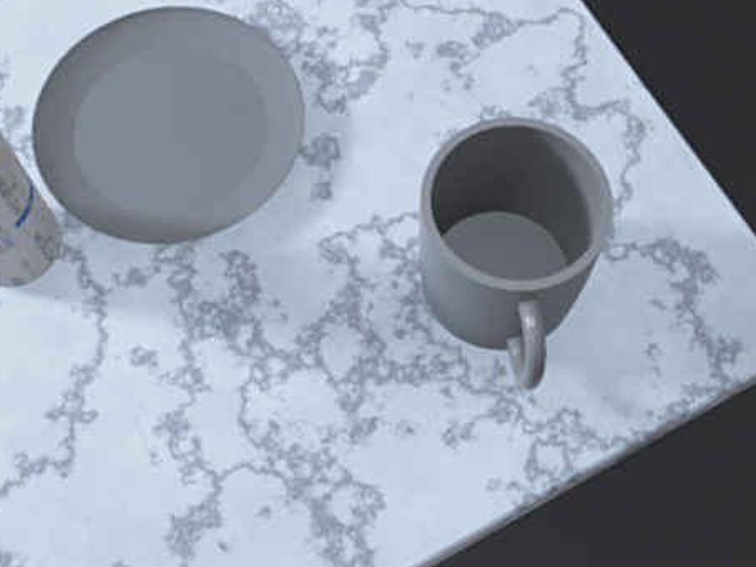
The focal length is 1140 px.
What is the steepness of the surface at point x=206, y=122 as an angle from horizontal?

0 deg.

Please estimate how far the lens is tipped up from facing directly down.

22 deg.

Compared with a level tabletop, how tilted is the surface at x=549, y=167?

89 deg.

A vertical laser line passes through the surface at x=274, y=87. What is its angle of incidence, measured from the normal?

20 deg.

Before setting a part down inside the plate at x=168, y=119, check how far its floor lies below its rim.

10 mm.

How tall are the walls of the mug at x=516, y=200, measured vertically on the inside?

92 mm.

